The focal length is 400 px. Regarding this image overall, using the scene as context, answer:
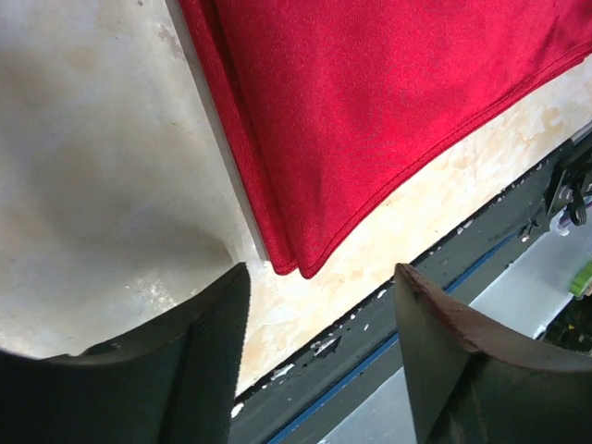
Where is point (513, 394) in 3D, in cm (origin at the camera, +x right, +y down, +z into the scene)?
(3.1, 2.4, 5.4)

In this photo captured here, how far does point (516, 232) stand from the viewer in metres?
0.34

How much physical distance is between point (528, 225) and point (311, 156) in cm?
29.2

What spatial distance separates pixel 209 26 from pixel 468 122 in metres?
0.15

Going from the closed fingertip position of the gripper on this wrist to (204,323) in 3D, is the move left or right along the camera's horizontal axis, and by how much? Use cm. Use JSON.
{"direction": "left", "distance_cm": 3.0}

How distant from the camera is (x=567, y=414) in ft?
0.15

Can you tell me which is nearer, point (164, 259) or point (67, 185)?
point (67, 185)

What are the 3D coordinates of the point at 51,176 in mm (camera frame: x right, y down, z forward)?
(-60, -11, 101)

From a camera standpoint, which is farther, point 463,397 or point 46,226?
point 46,226

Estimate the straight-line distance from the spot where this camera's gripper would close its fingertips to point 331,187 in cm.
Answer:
3.4

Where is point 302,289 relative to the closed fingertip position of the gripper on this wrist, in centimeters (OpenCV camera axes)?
(-0.6, 1.3, 4.5)

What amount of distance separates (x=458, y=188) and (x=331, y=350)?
12.6 cm

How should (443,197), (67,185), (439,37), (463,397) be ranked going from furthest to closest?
(443,197), (439,37), (67,185), (463,397)

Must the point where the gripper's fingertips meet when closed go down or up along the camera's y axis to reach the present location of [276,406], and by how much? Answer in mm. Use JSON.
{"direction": "down", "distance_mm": 89}

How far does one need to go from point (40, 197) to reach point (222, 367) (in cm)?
6.3

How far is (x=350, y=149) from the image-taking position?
0.15 meters

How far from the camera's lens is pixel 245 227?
0.15m

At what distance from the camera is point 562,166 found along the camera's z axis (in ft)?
1.06

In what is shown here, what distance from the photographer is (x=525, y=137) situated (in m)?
0.26

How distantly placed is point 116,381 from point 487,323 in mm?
76

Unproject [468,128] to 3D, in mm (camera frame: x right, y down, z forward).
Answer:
(90, -49, 201)

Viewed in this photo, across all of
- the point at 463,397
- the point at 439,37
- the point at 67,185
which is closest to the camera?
the point at 463,397

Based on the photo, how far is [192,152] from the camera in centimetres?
12.1

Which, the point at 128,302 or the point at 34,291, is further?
the point at 128,302

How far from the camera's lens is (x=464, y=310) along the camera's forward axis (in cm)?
9.7

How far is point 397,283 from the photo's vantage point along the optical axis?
0.449 feet

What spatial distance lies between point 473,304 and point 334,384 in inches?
6.80
